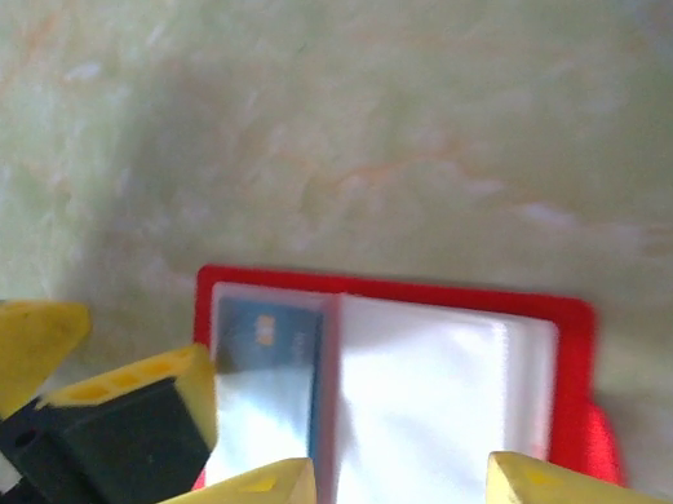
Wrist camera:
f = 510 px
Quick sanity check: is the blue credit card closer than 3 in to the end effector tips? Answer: No
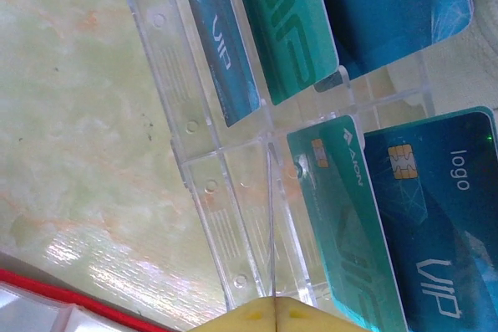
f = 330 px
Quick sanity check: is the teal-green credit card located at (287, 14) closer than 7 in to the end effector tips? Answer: Yes
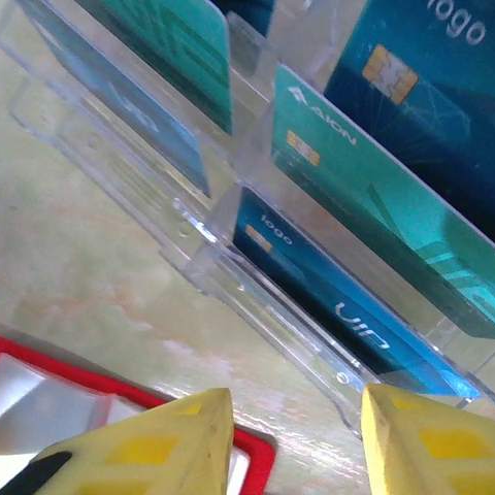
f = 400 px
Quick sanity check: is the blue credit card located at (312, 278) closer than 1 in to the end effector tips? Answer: No
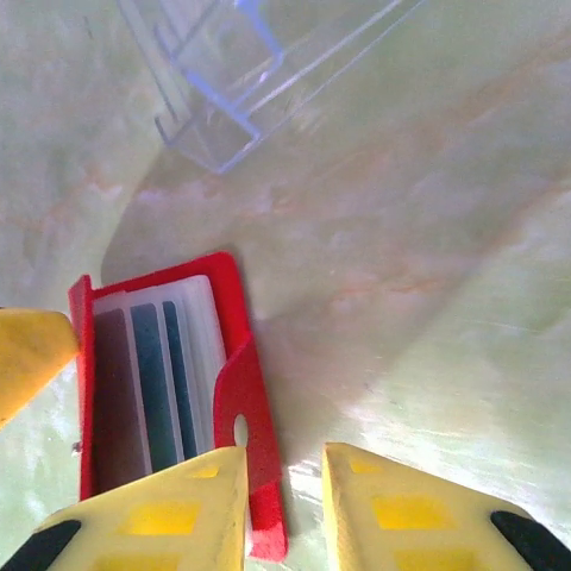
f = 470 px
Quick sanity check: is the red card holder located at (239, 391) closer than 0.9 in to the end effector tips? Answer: No
